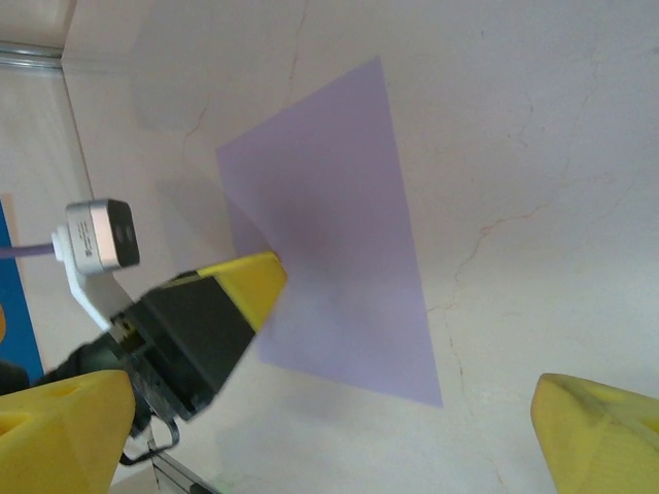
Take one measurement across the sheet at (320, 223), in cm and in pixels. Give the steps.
Actual size ≈ 19.4 cm
Edge pixels: (298, 103), (350, 383)
Apparent size = √((350 − 298)² + (383 − 103)²) = 285 px
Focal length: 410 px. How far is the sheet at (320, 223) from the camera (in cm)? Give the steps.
Depth = focal length × actual size ÷ apparent size = 410 × 19.4 ÷ 285 = 27.9 cm
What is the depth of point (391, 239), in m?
0.230
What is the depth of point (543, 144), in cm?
16.3
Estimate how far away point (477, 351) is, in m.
0.203
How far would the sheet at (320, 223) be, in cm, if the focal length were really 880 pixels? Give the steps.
Depth = focal length × actual size ÷ apparent size = 880 × 19.4 ÷ 285 = 59.9 cm
